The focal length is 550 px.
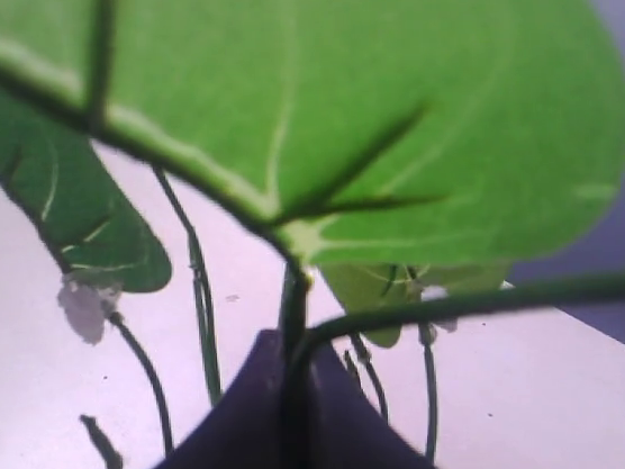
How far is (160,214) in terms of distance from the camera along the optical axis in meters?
0.525

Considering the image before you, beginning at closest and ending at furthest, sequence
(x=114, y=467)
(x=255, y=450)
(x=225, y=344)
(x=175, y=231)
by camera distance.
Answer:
1. (x=255, y=450)
2. (x=114, y=467)
3. (x=225, y=344)
4. (x=175, y=231)

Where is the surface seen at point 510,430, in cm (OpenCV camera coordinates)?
(11.7, 11.5, 33.6)

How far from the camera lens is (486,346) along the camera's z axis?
39.4 centimetres

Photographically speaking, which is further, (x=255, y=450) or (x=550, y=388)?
(x=550, y=388)

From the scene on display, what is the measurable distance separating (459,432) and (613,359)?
13.8 centimetres

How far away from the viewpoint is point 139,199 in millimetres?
545

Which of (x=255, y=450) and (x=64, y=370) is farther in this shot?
(x=64, y=370)

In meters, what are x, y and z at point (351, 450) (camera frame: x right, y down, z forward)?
(0.005, 0.028, 0.074)

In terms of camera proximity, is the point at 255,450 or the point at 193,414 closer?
the point at 255,450

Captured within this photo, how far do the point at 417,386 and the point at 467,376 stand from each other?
0.035m

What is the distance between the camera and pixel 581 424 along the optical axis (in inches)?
13.54

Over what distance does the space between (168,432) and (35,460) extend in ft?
0.233

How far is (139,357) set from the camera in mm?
370

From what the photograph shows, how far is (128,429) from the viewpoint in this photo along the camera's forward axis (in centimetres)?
32.5

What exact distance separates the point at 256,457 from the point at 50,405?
1.017 feet

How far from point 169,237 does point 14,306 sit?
0.445 feet

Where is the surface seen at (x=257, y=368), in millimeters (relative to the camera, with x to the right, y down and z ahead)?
(-9, 23, 97)

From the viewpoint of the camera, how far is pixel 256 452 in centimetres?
7.2

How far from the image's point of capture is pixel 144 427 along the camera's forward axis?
0.329 m

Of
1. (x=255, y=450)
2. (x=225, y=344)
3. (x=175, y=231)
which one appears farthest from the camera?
(x=175, y=231)

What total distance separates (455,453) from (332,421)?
0.269 meters

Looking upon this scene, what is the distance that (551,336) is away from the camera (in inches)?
16.06
